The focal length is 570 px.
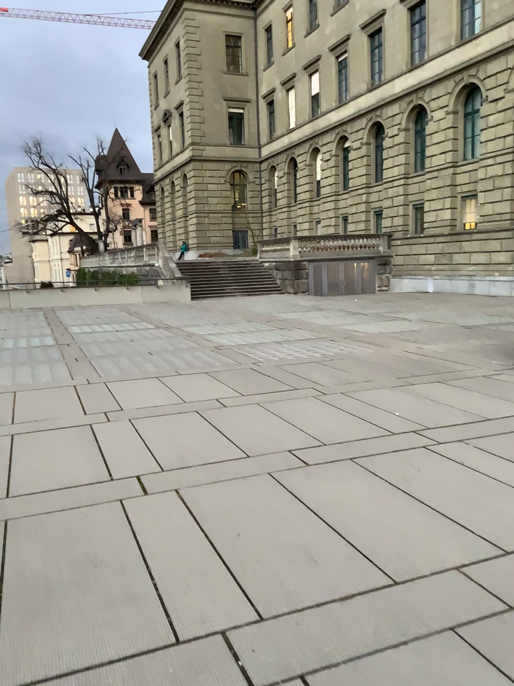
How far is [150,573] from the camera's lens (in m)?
3.04

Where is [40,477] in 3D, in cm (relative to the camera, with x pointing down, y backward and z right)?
(110, -444, -168)

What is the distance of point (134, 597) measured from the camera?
2.82m

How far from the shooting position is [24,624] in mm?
2619

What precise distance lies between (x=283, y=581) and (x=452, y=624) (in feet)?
2.73

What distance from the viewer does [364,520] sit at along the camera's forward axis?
362cm

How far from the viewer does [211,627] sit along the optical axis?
8.45ft

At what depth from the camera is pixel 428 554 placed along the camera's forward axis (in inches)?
125

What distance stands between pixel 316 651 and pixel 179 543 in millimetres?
1205

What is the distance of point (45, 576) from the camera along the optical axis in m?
3.03

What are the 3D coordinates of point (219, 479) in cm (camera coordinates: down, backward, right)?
(110, -433, -28)

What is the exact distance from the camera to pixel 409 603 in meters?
2.72

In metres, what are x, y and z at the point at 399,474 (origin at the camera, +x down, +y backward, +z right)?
(1.06, -4.35, 1.10)

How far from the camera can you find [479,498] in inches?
154

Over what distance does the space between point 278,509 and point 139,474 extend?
126 cm
